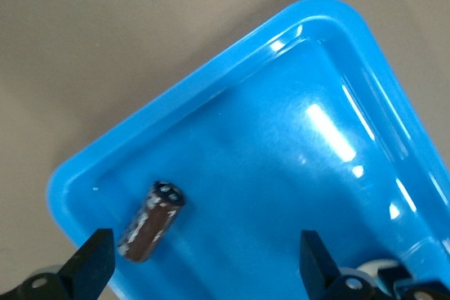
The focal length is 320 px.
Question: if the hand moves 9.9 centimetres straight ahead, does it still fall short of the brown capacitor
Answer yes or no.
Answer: No

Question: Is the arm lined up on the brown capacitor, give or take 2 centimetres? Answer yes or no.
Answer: No

